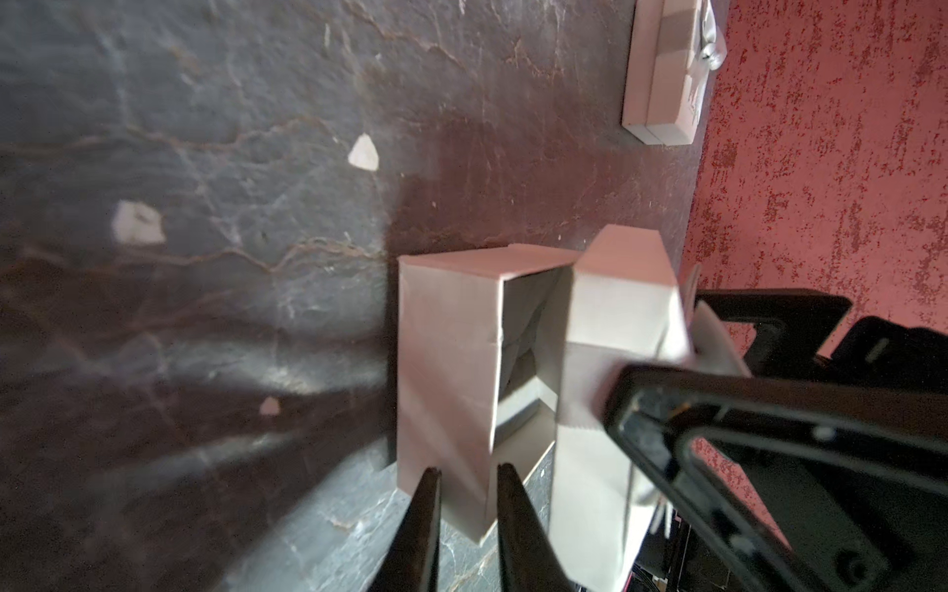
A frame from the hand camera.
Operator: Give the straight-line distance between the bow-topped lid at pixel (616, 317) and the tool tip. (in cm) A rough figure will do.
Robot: 6 centimetres
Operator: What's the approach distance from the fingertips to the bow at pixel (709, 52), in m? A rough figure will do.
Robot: 0.20 metres
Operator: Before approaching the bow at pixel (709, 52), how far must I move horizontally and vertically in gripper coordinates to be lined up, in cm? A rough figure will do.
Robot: Right by 16 centimetres, up by 12 centimetres
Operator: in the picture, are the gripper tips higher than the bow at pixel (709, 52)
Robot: No
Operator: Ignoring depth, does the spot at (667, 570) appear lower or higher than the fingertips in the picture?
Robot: Lower
